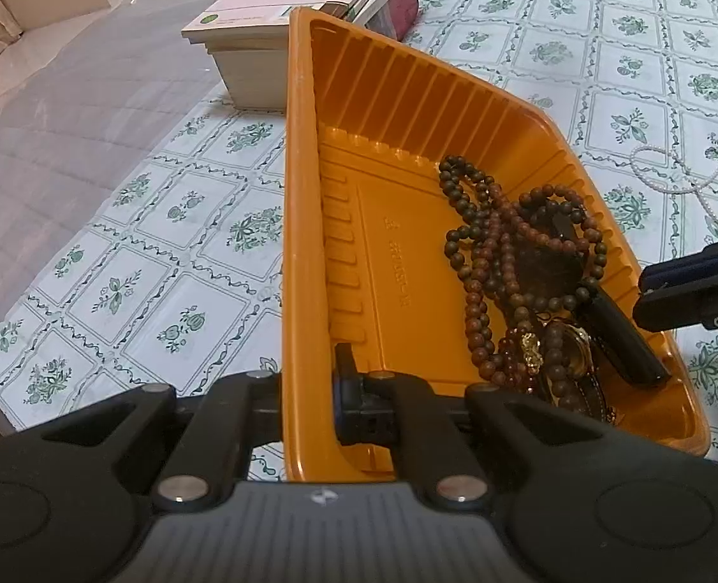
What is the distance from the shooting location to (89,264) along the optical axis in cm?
39.0

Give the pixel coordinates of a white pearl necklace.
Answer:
[680, 177]

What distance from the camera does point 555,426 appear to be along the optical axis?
0.082 m

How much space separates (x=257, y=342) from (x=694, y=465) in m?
0.280

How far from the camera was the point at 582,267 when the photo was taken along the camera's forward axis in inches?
9.55

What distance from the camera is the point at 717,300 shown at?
5.49 inches

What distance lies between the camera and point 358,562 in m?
0.051

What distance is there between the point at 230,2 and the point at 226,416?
469mm

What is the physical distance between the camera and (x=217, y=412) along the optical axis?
3.40 inches

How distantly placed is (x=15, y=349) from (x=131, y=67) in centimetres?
50.3

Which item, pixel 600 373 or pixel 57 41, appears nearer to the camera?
pixel 600 373

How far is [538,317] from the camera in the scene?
243 millimetres

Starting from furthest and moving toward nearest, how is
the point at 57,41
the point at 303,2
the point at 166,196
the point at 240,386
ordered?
the point at 57,41 > the point at 166,196 > the point at 303,2 > the point at 240,386

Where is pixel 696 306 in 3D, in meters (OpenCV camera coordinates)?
(0.128, 0.010, 0.147)

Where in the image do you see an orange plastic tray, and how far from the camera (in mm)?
[399, 101], 293 mm

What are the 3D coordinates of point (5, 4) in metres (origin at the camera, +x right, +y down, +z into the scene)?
(-1.273, -1.005, 1.115)

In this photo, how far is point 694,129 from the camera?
1.064 feet

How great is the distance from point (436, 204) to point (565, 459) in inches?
9.74

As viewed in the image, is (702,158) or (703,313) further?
(702,158)
